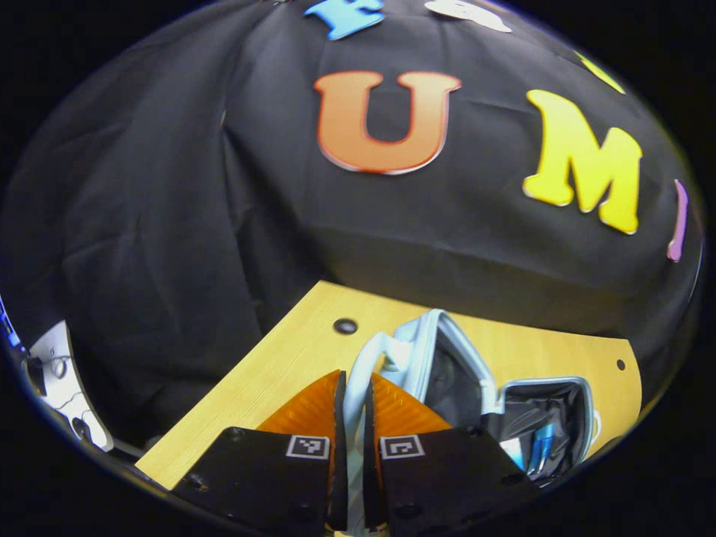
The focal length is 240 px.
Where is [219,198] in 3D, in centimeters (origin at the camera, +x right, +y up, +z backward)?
(-30.6, 17.8, -43.9)

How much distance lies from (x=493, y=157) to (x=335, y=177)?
0.321 metres

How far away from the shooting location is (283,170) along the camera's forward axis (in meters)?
0.452

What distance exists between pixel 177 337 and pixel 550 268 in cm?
90.5

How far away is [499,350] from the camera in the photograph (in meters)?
0.420

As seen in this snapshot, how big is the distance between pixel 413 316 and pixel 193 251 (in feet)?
1.728

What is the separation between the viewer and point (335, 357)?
39.7 centimetres

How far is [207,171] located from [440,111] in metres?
0.494

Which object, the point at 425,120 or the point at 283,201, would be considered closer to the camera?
the point at 425,120

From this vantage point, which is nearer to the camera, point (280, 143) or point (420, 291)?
point (280, 143)

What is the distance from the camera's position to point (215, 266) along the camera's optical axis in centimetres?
48.3

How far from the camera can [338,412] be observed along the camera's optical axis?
3.32 inches

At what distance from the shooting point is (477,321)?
50.7 centimetres

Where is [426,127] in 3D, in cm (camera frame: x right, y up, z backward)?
(12.9, 30.4, -35.9)

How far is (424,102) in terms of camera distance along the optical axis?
0.333 metres

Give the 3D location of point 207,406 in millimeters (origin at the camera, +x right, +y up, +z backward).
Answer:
(-234, -243, -250)

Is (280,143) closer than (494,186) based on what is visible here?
No

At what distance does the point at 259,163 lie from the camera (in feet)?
1.445

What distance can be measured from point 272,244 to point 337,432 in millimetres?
557

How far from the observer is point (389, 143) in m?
0.397

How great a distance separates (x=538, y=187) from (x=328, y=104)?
0.461m
